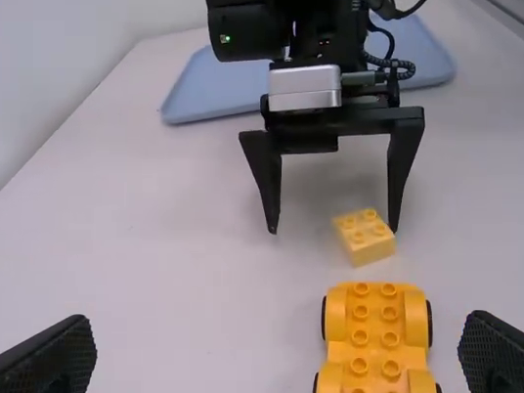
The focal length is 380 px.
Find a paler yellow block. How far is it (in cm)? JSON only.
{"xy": [367, 237], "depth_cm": 27.0}
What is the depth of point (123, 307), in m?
0.287
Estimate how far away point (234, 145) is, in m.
0.438
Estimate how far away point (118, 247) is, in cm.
34.0
